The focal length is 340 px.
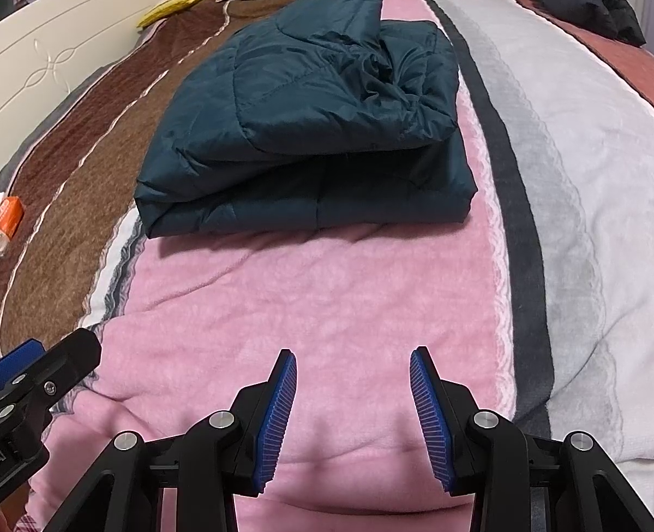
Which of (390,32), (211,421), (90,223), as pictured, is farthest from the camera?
(90,223)

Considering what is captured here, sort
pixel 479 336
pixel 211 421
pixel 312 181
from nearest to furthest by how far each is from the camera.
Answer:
pixel 211 421 → pixel 479 336 → pixel 312 181

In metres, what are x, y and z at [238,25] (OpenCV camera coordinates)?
(-0.313, -0.803, 0.878)

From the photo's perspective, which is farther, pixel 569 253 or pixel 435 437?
pixel 569 253

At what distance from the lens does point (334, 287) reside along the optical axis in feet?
0.803

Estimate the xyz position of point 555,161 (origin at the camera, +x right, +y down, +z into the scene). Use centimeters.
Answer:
(23.0, -10.9, 27.1)

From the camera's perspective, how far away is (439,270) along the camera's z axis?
0.236 meters

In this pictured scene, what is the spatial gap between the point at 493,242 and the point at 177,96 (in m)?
0.309

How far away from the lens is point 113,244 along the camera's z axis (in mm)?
330

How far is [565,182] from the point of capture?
0.255 metres

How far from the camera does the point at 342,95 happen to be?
198 millimetres

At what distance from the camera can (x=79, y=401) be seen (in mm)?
237

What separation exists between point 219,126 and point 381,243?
5.89 inches

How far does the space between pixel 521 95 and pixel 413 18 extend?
1.047ft

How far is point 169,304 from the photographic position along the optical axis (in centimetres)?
27.0

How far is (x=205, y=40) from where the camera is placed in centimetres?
83.0

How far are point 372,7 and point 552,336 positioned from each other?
1.018ft

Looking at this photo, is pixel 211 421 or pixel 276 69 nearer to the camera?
pixel 211 421

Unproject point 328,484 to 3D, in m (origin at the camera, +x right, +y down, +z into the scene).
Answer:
(-0.002, 0.138, 0.179)

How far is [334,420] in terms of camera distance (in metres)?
0.195

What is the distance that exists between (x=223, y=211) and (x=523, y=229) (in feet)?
0.801

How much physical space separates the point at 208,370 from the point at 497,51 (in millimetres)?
608

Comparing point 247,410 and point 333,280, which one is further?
point 333,280
